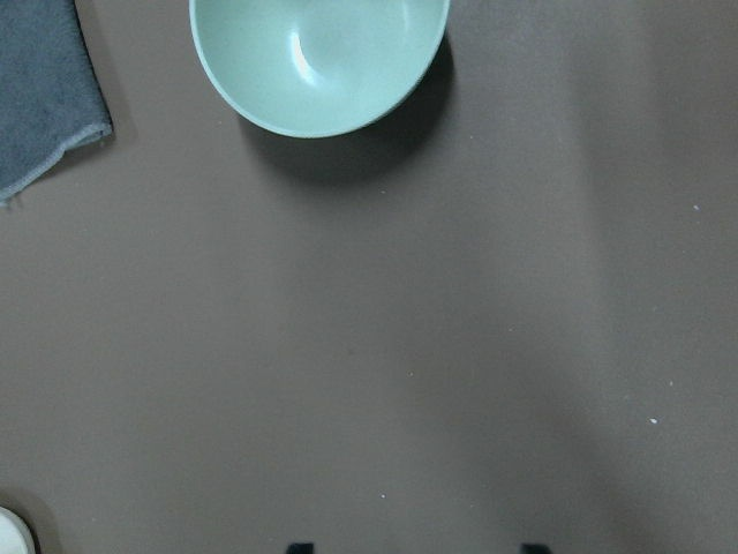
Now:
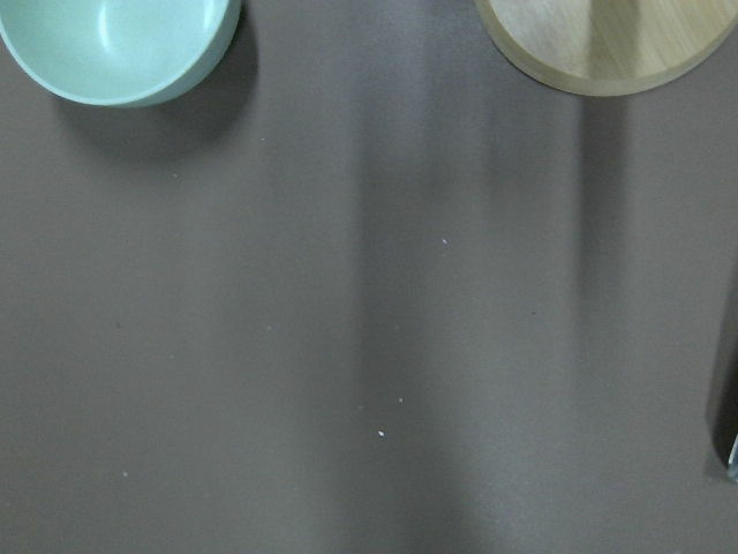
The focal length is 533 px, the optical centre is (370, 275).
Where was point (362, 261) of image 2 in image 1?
[604, 244]
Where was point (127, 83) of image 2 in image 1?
[327, 107]
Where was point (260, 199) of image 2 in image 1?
[479, 199]
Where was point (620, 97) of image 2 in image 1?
out of view
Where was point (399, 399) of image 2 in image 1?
[668, 383]
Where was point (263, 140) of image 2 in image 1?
[473, 137]
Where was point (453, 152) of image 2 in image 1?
[693, 109]
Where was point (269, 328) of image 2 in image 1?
[510, 330]
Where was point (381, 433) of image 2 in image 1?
[653, 420]
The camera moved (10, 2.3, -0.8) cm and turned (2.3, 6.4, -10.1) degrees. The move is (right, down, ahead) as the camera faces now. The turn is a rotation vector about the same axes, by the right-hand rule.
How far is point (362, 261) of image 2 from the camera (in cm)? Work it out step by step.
In image 1: (604, 244)
Lens distortion: small
Corrected for the turn = (604, 244) rotated by (-2.3, -6.4, 10.1) degrees = (536, 301)
Parallax in x = 536 - 362 = 174 px
Pixels from centre = 536 - 370 = 166 px
Depth = (focal length · move right - pixels from centre · move ahead) / parallax = (533 · 10 - 166 · (-0.8)) / 174 = (5330 - (-132.8)) / 174 = 5462.8 / 174 = 31.4 cm
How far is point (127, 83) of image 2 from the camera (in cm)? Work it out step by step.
In image 1: (327, 107)
Lens distortion: small
Corrected for the turn = (327, 107) rotated by (-2.3, -6.4, 10.1) degrees = (296, 118)
Parallax in x = 296 - 127 = 169 px
Pixels from centre = 296 - 370 = -74 px
Depth = (focal length · move right - pixels from centre · move ahead) / parallax = (533 · 10 - (-74) · (-0.8)) / 169 = (5330 - 59.2) / 169 = 5270.8 / 169 = 31.2 cm
